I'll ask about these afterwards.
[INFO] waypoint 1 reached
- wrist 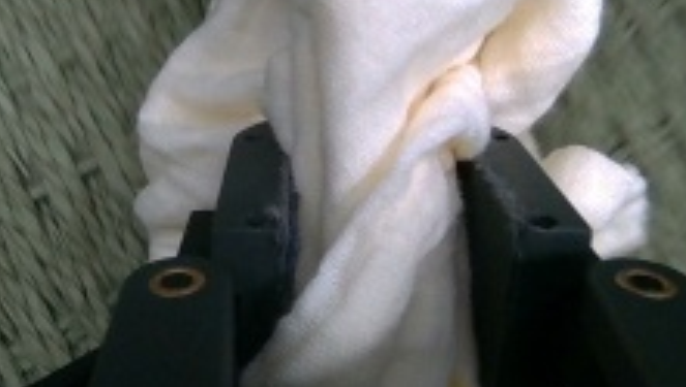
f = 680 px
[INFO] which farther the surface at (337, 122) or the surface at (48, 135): the surface at (48, 135)
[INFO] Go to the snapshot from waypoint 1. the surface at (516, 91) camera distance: 4 inches
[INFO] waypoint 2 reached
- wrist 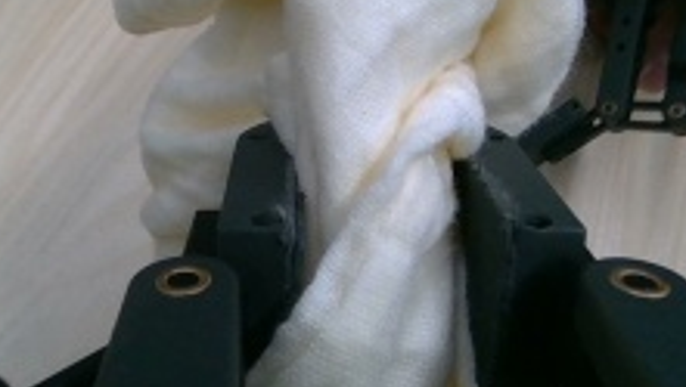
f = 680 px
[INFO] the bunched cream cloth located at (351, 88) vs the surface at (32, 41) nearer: the bunched cream cloth located at (351, 88)
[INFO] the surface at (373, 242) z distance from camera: 3 inches
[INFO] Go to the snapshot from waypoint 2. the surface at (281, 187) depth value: 4 inches
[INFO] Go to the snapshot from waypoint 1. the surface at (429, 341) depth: 3 inches
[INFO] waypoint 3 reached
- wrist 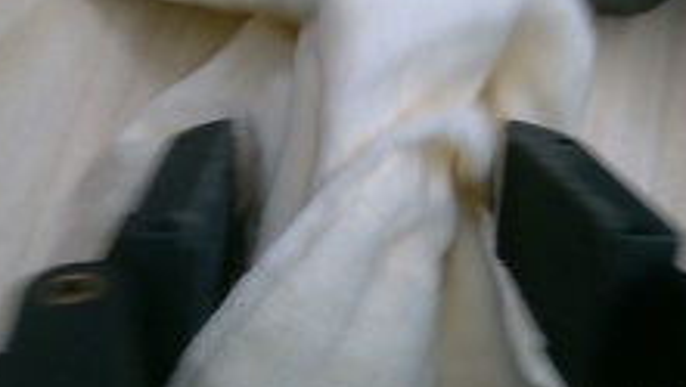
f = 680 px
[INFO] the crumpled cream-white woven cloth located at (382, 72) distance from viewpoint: 4 inches
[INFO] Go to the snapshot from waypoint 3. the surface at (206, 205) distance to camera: 3 inches
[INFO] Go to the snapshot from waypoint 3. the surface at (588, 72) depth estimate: 4 inches
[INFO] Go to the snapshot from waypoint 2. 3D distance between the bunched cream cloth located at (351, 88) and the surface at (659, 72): 8 inches
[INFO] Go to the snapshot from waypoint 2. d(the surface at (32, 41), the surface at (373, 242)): 9 inches
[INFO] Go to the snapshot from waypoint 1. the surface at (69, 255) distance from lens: 5 inches
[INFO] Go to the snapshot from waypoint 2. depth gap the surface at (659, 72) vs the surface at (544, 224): 7 inches
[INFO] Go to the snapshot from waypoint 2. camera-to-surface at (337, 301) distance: 3 inches
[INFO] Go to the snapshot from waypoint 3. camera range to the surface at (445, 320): 4 inches
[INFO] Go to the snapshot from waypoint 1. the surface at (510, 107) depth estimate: 4 inches
